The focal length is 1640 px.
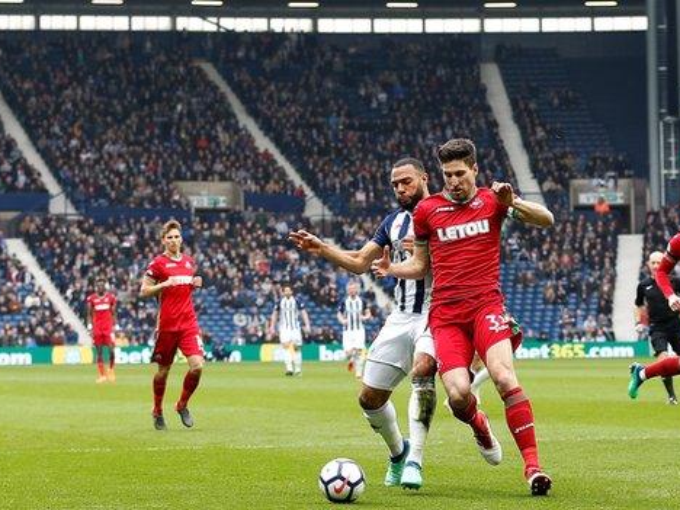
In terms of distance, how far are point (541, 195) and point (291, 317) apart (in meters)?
27.5

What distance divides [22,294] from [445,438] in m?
41.5

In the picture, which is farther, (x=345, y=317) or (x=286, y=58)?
(x=286, y=58)

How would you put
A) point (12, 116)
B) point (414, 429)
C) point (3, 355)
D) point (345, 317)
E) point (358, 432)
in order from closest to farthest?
point (414, 429) < point (358, 432) < point (345, 317) < point (3, 355) < point (12, 116)

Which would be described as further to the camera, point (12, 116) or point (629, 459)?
point (12, 116)

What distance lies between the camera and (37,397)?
29.3 metres

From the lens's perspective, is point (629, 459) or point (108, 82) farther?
point (108, 82)

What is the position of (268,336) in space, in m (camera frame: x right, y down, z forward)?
(-2.51, 2.84, 57.19)

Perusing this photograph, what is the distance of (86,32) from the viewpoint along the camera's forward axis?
73.3 m

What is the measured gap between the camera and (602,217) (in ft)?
215

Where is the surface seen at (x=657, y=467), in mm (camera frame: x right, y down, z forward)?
(2630, 1757, 13554)

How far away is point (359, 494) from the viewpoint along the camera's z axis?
11413 mm

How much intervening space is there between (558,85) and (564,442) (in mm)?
57865

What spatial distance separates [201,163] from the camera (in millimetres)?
66888

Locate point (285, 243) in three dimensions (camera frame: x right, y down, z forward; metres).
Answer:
(-2.08, -0.44, 62.62)

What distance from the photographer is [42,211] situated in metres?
62.6

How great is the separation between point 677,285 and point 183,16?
51.2 m

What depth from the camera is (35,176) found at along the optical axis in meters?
63.4

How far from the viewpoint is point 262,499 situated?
1157 centimetres

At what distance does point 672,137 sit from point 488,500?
175ft

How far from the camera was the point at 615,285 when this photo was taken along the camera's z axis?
6069cm

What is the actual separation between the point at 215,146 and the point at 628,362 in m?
24.2

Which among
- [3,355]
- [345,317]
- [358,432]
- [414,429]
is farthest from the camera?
[3,355]
